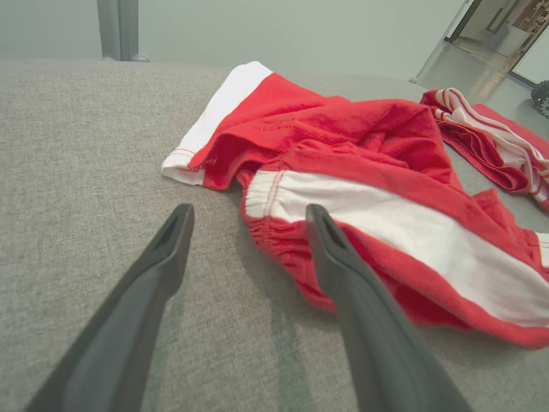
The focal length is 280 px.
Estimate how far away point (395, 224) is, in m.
0.121
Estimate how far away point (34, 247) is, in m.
0.118
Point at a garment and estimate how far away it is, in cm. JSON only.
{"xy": [484, 275], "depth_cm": 12.2}
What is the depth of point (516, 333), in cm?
11.5
